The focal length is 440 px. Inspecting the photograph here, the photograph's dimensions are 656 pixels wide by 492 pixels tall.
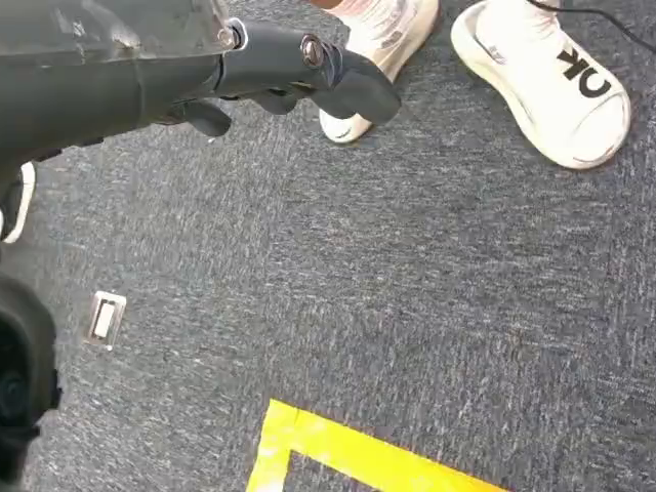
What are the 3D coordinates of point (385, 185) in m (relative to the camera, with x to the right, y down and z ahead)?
(0.091, -0.098, 0.716)

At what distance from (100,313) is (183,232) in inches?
11.45

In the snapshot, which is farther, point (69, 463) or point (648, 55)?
point (69, 463)

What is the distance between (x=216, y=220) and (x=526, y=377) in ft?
1.976

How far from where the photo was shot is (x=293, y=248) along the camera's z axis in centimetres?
76.3

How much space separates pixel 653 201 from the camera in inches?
21.57

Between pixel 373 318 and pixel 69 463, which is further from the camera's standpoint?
pixel 69 463

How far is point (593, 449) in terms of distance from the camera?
50.5cm

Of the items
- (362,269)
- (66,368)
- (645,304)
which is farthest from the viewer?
(66,368)

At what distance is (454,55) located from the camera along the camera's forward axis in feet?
2.375

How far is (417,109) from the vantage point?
0.726 m

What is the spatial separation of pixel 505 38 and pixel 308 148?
0.355m

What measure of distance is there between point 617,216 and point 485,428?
307 millimetres

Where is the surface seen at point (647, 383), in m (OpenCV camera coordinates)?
(0.346, 0.150, 0.501)

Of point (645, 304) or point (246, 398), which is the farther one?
point (246, 398)

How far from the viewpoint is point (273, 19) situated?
3.210 feet

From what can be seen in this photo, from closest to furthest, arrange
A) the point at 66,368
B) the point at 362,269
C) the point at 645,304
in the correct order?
1. the point at 645,304
2. the point at 362,269
3. the point at 66,368

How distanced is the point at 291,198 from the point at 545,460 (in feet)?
1.762

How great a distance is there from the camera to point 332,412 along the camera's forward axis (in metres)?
0.652

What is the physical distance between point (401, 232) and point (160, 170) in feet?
2.008

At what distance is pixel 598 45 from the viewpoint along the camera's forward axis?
622mm

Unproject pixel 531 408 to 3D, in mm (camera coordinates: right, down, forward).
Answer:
(242, 195, 543)

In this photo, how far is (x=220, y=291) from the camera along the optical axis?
0.814 metres
